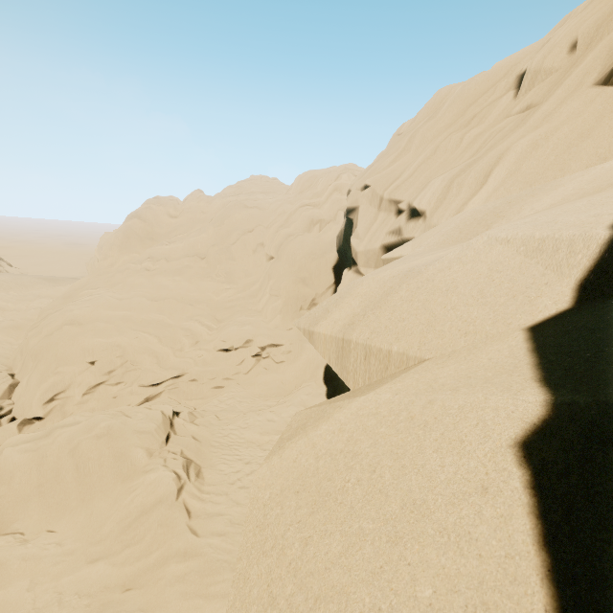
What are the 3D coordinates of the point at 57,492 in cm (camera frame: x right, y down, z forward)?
(-987, 740, 1217)

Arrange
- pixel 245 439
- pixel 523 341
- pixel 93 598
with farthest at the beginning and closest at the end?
pixel 245 439
pixel 93 598
pixel 523 341

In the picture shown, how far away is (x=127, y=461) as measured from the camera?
11828mm

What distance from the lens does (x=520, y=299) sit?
1.65 meters

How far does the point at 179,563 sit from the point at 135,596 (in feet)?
5.20

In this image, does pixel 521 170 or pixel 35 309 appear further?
pixel 35 309

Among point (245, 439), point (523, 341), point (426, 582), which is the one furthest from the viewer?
point (245, 439)

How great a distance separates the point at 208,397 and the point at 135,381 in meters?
4.49

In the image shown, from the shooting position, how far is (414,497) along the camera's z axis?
1.02 metres

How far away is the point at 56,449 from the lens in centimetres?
1241

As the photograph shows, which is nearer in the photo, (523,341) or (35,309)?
(523,341)

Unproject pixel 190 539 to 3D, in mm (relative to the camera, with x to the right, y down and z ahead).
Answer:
(-3815, 7645, 10047)

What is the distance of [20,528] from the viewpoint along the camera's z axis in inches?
460

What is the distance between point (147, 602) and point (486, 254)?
1346cm

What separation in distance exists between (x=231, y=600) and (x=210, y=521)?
11.8 meters

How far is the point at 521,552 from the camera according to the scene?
2.58 feet

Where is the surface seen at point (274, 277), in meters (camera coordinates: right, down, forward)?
(-2.24, -2.04, 21.44)

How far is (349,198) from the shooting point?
489 inches

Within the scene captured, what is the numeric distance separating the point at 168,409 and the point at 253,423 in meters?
4.21

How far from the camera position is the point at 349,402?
64.2 inches

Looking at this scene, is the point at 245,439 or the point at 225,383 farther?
the point at 225,383

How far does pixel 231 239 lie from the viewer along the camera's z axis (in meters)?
23.8

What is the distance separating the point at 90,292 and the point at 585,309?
26572 millimetres
